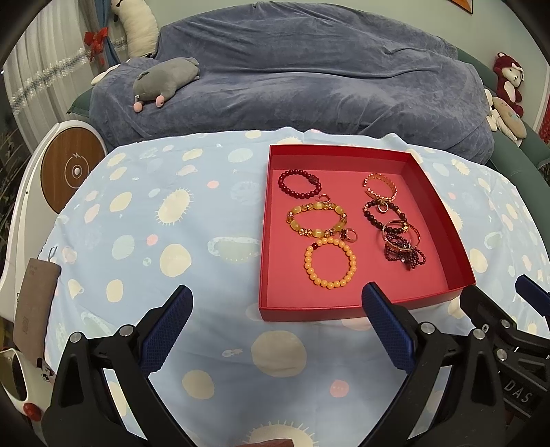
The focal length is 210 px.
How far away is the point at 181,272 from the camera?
232 mm

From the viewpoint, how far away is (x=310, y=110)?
2.430ft

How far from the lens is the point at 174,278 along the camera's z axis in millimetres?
227

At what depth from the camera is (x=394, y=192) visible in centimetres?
30.0

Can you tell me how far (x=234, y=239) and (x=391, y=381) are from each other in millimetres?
247

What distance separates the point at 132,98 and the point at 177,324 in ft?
3.84

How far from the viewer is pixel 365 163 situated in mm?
319

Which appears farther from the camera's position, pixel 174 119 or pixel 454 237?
pixel 174 119

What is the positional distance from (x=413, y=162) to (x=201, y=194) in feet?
1.14

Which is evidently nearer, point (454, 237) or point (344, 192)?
point (454, 237)

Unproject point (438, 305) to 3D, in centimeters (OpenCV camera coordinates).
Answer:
(19.8, 10.0, 18.6)

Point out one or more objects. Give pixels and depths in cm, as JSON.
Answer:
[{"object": "tray", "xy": [443, 213], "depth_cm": 21.9}, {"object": "bench", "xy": [206, 248], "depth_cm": 25.1}]

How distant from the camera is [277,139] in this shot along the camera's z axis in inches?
15.52

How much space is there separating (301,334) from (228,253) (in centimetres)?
12.5

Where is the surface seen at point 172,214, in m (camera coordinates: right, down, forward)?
(-0.153, -0.013, 0.288)

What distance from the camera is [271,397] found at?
0.486ft

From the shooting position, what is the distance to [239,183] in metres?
0.32

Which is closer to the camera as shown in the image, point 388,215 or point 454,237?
point 454,237
